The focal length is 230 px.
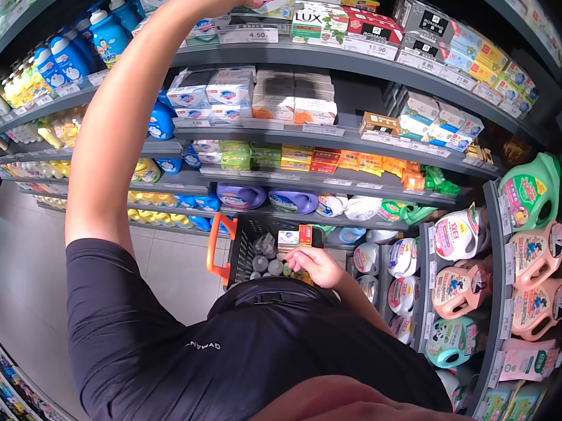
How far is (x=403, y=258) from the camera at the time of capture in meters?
0.972

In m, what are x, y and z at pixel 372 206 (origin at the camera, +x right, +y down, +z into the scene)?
(0.443, -0.016, 1.050)

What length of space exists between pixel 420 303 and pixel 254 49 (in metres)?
0.973

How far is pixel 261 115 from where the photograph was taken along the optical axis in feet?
1.707

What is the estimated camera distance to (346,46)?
30.8cm

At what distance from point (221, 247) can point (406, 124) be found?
4.484ft

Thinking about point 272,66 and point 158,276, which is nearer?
point 272,66

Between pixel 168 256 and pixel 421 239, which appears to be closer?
pixel 421 239

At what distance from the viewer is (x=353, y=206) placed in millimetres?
1068

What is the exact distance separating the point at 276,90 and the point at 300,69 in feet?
0.390

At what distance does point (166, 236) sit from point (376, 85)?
65.67 inches

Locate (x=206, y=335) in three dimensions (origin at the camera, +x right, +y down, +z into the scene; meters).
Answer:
(-0.092, 0.166, 0.258)

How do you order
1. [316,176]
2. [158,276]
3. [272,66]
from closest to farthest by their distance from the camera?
[272,66], [316,176], [158,276]

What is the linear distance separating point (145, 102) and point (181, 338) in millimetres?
284

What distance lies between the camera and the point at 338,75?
1.985 ft

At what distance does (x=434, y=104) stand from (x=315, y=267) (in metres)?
0.513

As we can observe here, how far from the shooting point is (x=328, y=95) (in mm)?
517

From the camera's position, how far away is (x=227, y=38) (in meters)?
0.300

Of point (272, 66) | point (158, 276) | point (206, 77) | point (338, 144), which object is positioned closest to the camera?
point (206, 77)

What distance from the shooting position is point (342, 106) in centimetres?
58.0

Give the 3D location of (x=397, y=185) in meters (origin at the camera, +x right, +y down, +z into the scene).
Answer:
(0.454, -0.092, 0.809)

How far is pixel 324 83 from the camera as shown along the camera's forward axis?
1.754ft

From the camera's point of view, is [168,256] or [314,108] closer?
[314,108]
